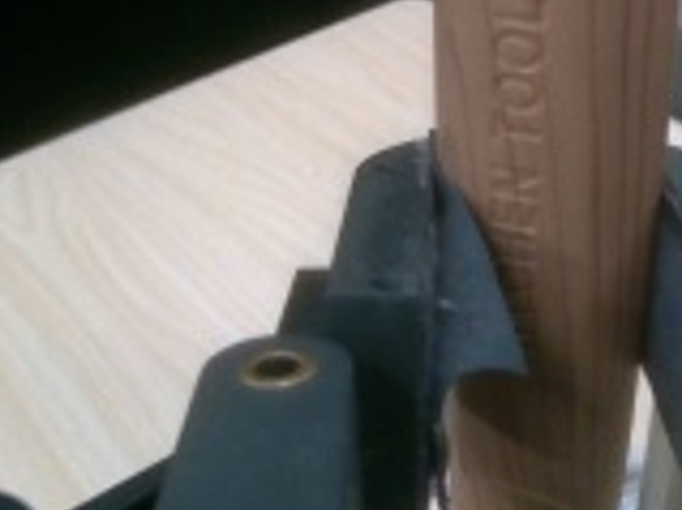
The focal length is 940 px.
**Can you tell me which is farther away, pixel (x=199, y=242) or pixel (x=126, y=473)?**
Pixel (x=199, y=242)

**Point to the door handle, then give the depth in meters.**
Not visible

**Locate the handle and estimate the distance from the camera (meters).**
(x=564, y=70), 0.081 meters

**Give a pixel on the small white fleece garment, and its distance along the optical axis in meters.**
Not visible

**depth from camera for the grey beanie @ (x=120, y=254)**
No grey beanie in this image

